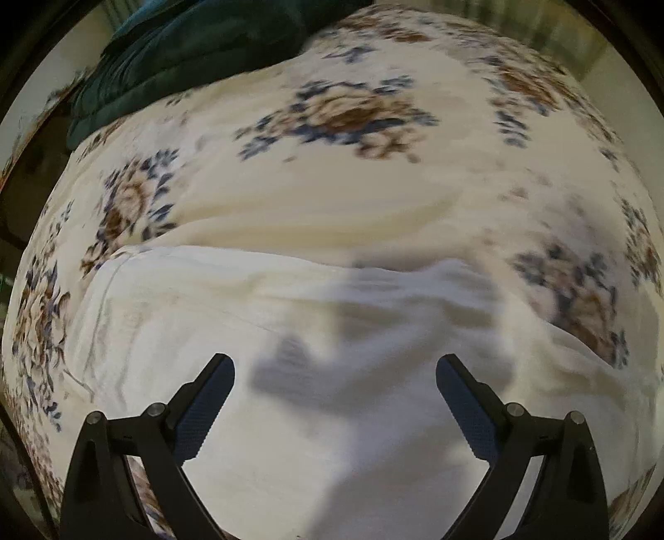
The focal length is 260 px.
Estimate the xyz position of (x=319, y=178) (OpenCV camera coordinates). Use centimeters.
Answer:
(-1.4, -10.2, 23.7)

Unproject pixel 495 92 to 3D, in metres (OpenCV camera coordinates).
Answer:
(0.287, -0.337, 0.287)

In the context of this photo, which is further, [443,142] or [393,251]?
[443,142]

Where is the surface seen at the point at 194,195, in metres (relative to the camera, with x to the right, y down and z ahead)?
(-0.154, -0.096, 0.242)

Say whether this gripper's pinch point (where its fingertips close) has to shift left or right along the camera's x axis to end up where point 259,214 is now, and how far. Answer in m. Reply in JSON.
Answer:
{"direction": "left", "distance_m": 0.069}

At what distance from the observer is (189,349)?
0.560ft

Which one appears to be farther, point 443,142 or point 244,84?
point 244,84

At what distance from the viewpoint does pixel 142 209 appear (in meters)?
0.249

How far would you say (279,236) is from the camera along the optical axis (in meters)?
0.217

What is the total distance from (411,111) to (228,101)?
0.276 metres

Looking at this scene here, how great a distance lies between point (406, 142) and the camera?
0.250 m

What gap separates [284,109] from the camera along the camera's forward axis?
280 mm

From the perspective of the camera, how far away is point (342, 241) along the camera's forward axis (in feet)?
0.697

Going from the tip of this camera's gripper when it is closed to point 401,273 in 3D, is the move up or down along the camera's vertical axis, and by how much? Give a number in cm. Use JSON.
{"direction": "up", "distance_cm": 4.2}

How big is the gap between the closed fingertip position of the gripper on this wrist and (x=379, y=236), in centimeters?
11.7

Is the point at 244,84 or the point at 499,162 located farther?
the point at 244,84

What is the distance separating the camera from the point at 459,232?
20.8 centimetres

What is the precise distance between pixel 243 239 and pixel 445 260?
17.7 cm

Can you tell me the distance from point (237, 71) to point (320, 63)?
16.5 centimetres

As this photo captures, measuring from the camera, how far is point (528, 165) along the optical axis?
0.232 meters

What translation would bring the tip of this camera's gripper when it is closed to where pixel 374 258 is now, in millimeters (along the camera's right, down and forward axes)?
(33, -54, 75)

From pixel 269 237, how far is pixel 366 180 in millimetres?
108

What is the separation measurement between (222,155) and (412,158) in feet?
0.721

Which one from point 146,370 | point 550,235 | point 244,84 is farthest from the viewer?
point 244,84

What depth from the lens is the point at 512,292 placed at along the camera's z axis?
0.617 ft

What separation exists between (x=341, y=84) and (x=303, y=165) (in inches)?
7.12

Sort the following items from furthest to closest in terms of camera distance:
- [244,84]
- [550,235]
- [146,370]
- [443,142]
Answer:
[244,84] → [443,142] → [550,235] → [146,370]
